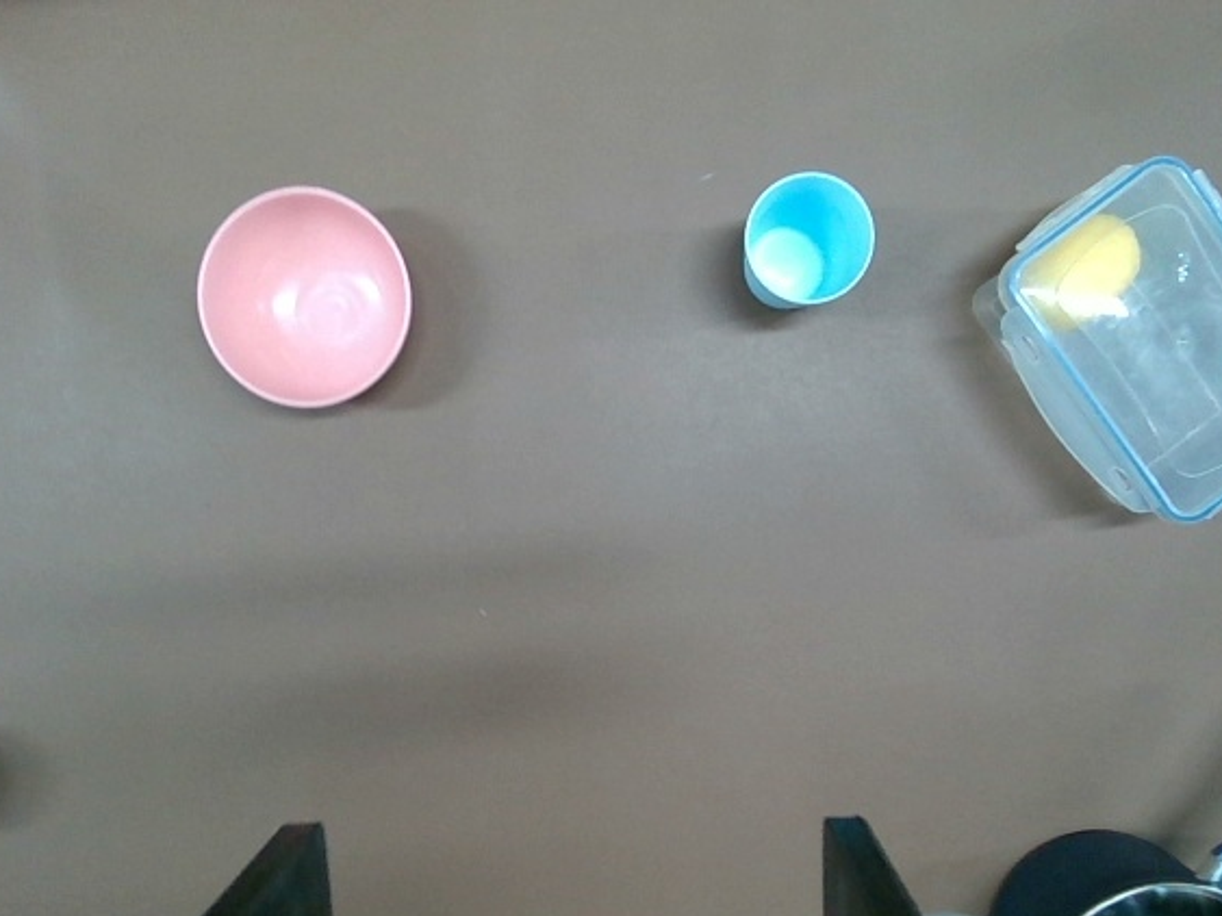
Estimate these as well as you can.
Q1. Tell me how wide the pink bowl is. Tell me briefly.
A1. I'd say 13.2cm.

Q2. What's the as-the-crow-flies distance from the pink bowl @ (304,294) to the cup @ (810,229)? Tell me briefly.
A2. Best guess: 33.9cm.

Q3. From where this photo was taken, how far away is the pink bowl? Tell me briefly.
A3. It's 55.8cm away.

